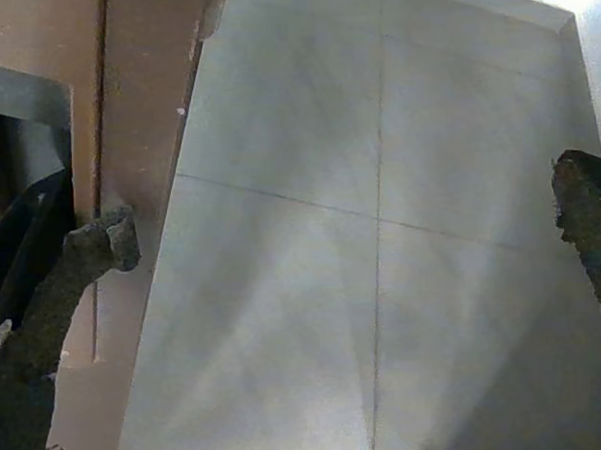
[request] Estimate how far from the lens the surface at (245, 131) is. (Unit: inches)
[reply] 54.3 in.
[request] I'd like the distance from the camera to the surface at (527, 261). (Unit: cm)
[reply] 143.1 cm.
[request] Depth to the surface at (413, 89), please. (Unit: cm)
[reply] 154.3 cm.
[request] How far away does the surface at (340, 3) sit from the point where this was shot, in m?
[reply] 1.587 m.
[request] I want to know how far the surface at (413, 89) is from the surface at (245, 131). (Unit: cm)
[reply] 45.2 cm.
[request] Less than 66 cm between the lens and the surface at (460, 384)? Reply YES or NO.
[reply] NO.
